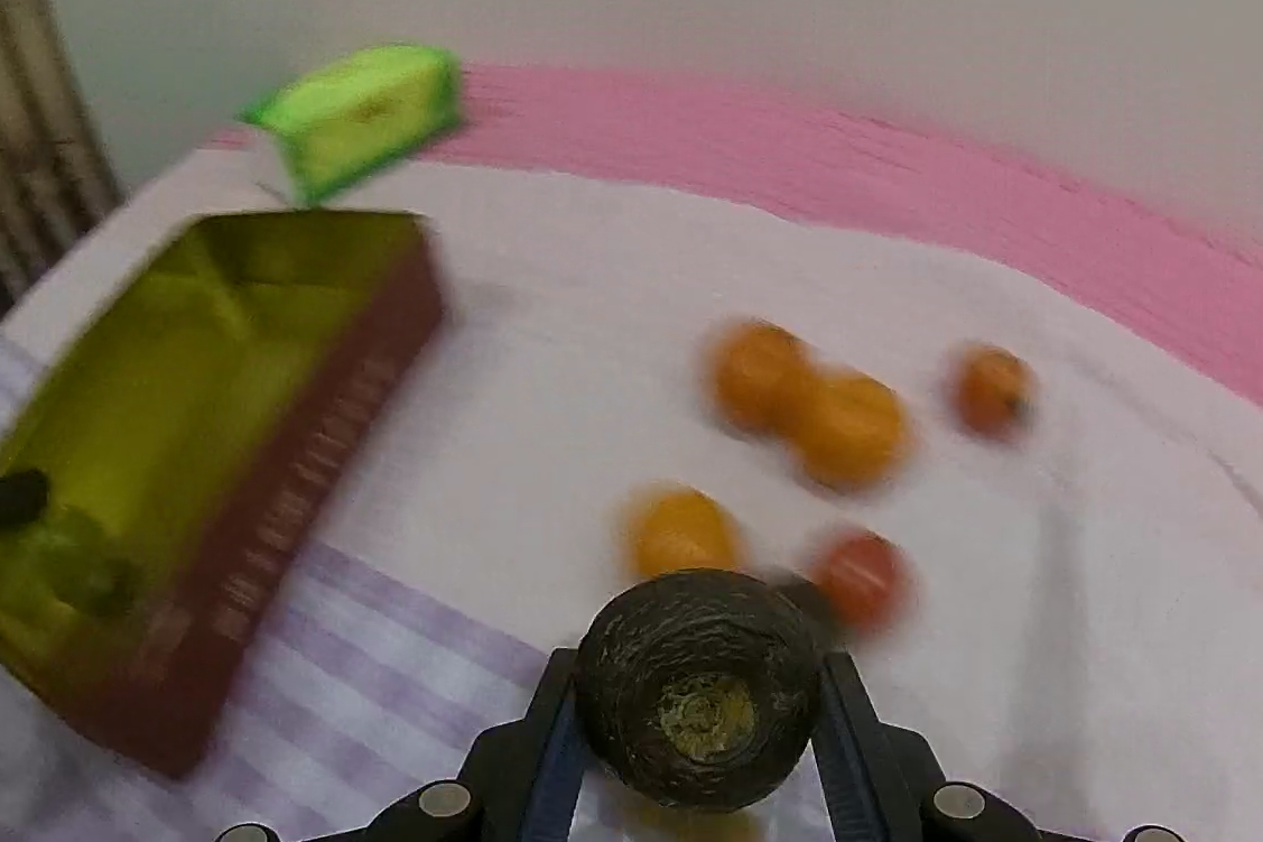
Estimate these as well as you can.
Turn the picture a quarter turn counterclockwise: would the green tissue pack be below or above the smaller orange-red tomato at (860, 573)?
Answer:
Below.
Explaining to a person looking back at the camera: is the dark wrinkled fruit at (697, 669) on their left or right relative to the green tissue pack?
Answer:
Left.
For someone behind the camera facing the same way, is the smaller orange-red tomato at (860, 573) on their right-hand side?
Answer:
Yes.
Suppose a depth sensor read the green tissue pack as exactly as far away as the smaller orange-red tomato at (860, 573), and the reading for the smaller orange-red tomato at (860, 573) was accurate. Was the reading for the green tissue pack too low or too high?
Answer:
Too low.
